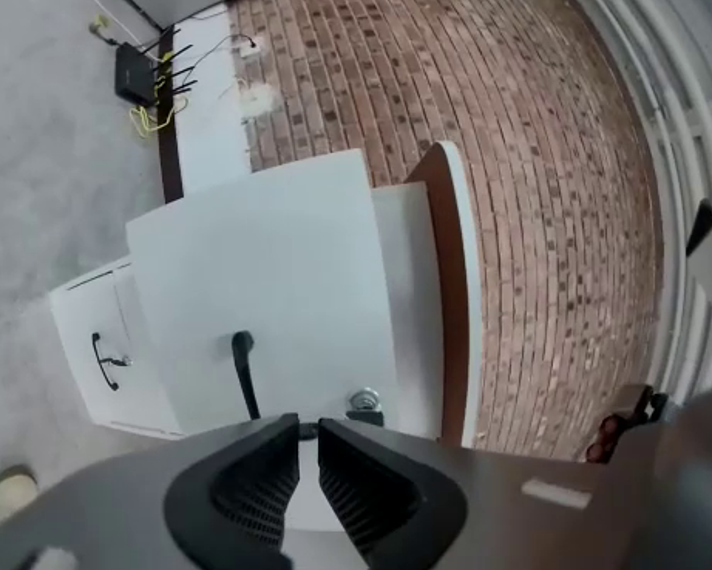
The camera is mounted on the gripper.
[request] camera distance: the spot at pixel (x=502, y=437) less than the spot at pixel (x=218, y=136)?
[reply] nope
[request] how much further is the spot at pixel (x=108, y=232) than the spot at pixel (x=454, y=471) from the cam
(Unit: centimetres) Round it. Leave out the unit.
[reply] 36
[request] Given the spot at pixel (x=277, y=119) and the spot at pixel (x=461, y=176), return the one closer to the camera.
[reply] spot at pixel (x=461, y=176)
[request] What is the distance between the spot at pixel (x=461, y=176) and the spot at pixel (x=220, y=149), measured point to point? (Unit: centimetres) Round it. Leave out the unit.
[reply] 83
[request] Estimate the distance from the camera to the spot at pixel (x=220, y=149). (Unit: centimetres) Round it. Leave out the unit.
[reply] 67
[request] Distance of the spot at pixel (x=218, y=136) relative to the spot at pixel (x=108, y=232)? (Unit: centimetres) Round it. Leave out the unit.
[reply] 49
